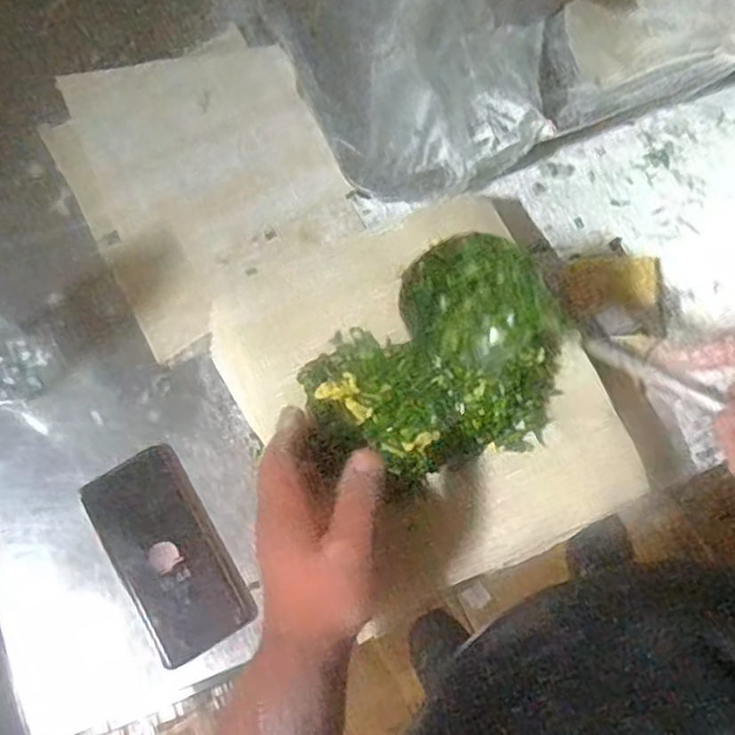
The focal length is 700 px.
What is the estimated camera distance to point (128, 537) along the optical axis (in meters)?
0.557

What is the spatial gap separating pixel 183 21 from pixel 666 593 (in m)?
0.668

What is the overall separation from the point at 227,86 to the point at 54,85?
168 mm

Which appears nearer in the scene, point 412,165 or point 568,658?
point 568,658

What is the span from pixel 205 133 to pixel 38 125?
0.163 meters

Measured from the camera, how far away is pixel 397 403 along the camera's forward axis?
20.10 inches

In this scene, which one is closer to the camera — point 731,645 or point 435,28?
point 731,645

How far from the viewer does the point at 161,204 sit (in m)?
0.651

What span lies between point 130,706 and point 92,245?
101.1cm

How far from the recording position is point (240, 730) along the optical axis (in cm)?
35.4

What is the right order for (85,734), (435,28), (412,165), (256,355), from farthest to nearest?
(85,734), (435,28), (412,165), (256,355)

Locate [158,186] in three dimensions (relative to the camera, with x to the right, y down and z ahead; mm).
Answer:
(-196, -170, 658)

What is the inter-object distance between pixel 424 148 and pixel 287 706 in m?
0.457

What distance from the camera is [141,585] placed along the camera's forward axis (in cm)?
54.6

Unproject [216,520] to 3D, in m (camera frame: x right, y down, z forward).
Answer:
(-0.123, 0.126, 0.573)

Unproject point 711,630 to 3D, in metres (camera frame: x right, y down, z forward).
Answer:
(0.198, 0.152, 0.404)

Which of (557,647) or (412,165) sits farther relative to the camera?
(412,165)

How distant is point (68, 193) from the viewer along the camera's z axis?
0.663 metres

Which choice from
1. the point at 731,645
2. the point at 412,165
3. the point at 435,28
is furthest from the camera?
the point at 435,28

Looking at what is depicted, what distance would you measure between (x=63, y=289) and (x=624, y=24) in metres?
0.597

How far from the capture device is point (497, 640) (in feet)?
1.399

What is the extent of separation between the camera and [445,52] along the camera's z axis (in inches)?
26.11

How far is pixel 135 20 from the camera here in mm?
698
